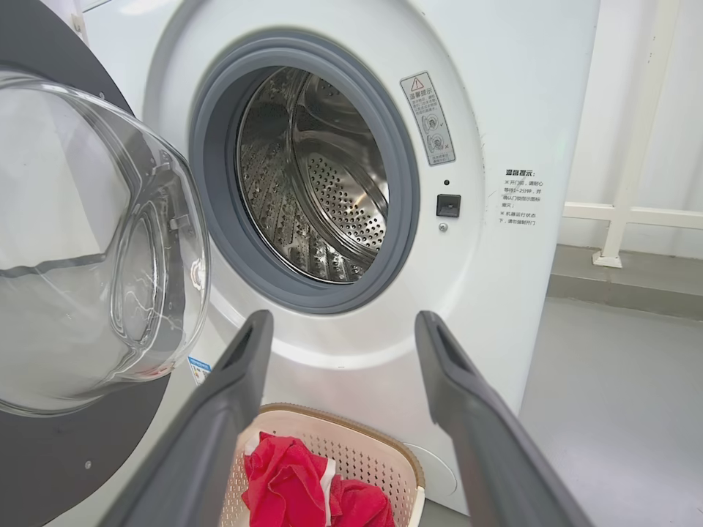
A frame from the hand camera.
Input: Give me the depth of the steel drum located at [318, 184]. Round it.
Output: Approximately 74 cm.
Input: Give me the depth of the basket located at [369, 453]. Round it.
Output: Approximately 48 cm.
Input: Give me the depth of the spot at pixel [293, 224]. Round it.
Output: Approximately 71 cm.
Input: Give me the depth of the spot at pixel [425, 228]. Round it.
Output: Approximately 36 cm.
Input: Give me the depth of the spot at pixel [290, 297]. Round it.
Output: Approximately 49 cm.
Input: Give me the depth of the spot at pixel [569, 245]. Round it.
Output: Approximately 107 cm.
